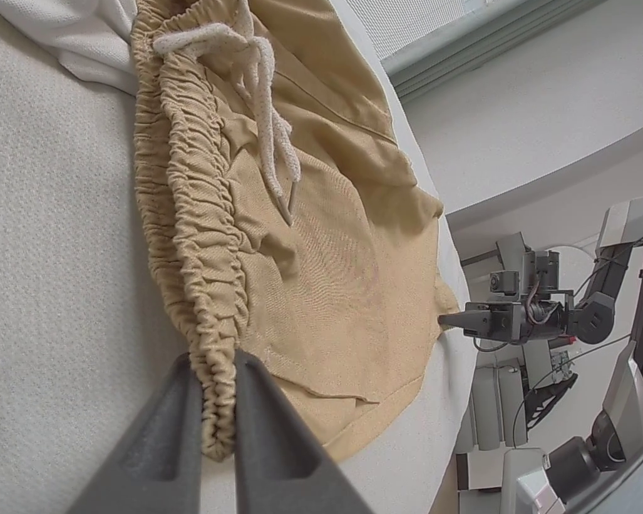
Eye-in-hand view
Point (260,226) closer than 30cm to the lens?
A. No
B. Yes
B.
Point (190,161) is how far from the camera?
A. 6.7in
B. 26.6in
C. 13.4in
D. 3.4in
D.
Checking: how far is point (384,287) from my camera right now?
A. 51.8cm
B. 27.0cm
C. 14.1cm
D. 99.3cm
B.
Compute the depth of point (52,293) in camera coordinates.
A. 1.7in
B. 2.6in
B.
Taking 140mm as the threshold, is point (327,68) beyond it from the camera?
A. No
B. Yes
B.
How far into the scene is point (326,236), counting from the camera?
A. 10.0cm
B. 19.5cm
B.
